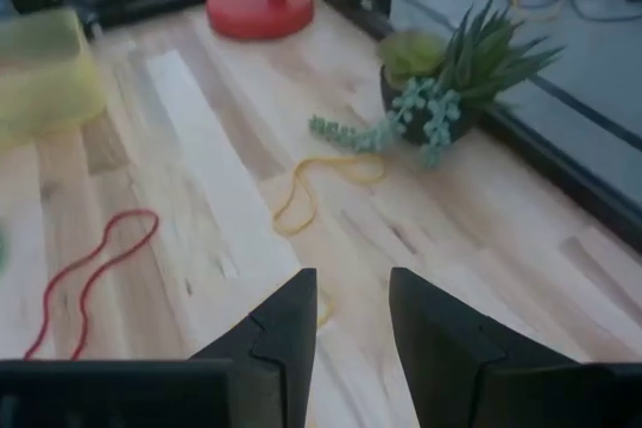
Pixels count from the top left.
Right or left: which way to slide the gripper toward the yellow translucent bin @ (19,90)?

left

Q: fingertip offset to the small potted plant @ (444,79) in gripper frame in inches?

right by 3.4 in; up by 2.0 in; forward by 8.8 in

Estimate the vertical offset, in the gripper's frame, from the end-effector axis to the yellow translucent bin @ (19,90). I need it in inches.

up by 1.6 in

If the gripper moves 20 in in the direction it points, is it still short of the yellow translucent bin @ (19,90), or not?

no

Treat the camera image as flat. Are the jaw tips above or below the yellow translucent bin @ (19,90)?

below

